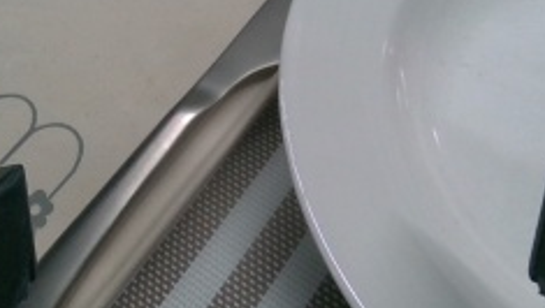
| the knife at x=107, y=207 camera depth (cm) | 15.2 |
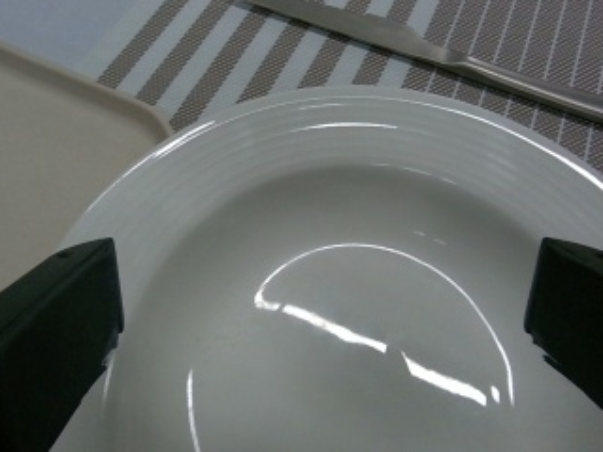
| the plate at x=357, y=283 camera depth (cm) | 15.4 |
